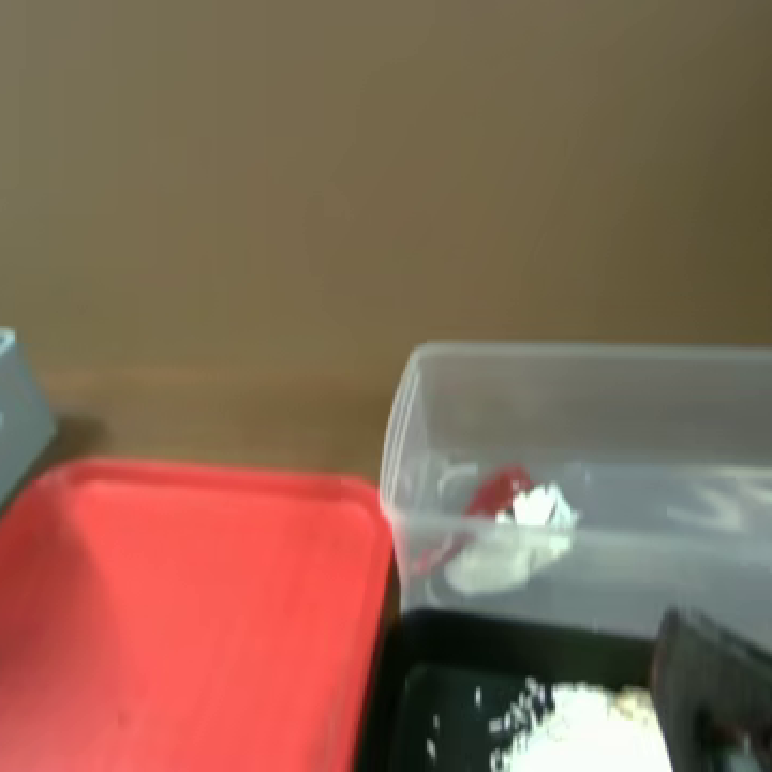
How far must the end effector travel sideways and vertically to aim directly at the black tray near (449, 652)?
73 millimetres to the right and 231 millimetres down

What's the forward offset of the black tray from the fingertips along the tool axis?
Around 224 millimetres

